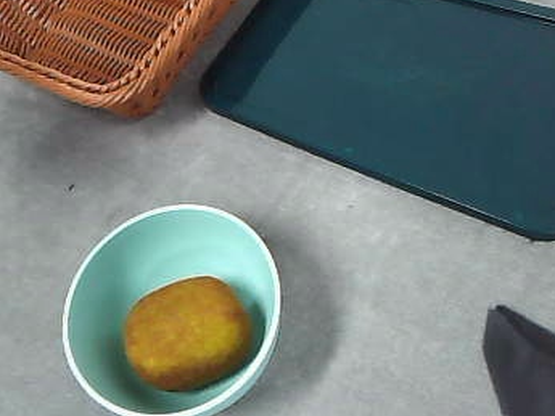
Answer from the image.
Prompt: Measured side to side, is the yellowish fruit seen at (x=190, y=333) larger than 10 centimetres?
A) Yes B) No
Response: B)

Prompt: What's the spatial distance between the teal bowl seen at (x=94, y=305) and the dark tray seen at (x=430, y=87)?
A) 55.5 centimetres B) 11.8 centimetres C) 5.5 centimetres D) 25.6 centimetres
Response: D)

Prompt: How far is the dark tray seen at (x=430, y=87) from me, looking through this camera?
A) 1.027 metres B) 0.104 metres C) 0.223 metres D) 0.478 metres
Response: D)

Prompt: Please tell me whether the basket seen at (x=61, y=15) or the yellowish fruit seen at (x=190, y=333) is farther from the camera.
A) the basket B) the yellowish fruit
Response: A)

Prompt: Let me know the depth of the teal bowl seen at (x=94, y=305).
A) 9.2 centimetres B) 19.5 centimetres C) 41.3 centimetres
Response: C)

